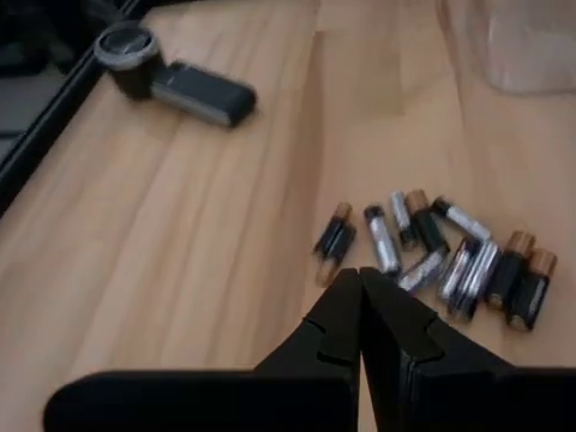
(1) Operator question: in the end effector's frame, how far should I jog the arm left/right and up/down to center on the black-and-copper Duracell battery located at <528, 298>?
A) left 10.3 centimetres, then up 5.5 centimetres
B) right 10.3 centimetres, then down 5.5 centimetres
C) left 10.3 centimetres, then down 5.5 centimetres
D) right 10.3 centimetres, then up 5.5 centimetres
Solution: B)
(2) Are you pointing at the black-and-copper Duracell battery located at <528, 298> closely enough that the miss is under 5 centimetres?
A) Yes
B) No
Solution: B)
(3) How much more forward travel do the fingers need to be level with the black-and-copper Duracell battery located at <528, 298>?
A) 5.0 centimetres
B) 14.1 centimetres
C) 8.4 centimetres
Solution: C)
